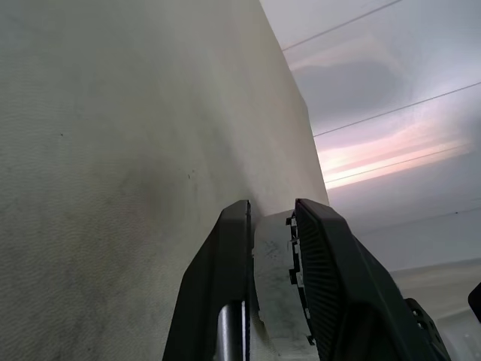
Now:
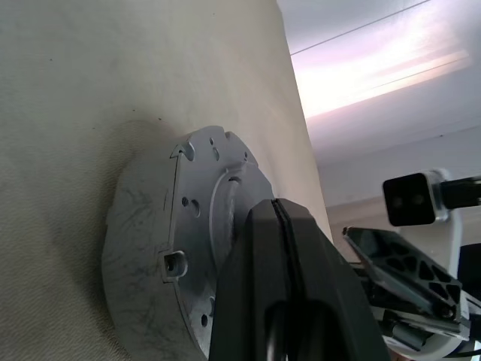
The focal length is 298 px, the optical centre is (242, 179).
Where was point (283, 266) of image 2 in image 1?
on the gripper
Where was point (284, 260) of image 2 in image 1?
on the gripper
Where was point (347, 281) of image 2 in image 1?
on the gripper
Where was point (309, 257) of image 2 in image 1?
on the gripper
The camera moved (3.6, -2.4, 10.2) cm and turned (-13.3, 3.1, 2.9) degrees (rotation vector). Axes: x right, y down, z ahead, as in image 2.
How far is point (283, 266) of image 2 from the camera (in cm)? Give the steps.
Match in image 1: it moves with the camera, so can't triangulate
Estimated depth ≈ 6.3 cm
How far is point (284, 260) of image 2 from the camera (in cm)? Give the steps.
Match in image 1: it moves with the camera, so can't triangulate
Estimated depth ≈ 6.4 cm
